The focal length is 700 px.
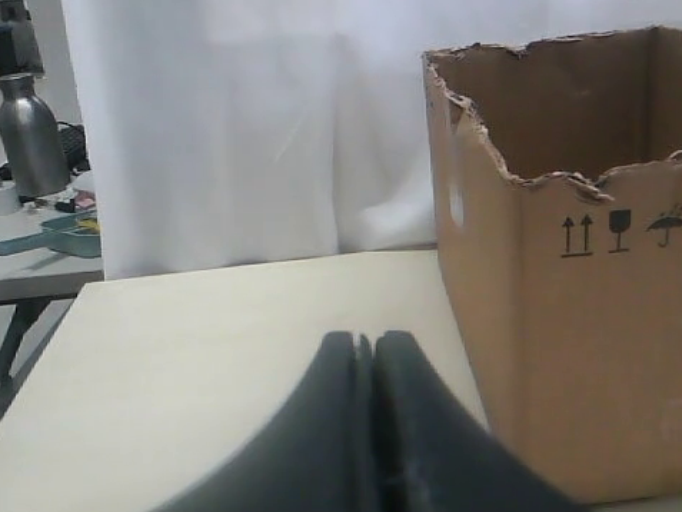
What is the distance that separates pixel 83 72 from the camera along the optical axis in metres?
0.618

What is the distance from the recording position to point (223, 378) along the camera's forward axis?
0.538 m

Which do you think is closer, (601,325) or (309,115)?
(601,325)

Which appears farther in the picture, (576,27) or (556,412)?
(576,27)

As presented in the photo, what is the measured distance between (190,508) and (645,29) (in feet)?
1.919

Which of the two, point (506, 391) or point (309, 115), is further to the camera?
point (309, 115)

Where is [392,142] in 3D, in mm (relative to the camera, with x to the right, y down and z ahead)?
(49, -108, 664)

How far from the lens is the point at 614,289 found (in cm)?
31.0

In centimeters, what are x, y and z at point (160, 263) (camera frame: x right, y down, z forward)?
(-17.8, 0.7, 71.0)

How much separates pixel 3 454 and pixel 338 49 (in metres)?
0.405

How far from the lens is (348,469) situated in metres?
0.077

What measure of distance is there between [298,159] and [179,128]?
0.111 metres

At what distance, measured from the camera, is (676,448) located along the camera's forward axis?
1.166 ft

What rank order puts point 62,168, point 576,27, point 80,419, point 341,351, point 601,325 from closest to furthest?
point 341,351 < point 601,325 < point 80,419 < point 576,27 < point 62,168

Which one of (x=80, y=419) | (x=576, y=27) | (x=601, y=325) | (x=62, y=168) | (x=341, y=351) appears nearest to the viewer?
(x=341, y=351)

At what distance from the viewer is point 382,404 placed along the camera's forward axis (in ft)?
0.335

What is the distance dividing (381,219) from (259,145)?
0.454 ft

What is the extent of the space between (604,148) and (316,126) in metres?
0.258

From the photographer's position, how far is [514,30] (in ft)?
2.018

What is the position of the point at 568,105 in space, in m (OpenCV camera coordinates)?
(0.189, -0.125, 0.573)

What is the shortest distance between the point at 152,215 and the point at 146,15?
0.185 m

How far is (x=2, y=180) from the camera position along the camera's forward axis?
3.407 ft

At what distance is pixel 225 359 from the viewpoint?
0.560 m
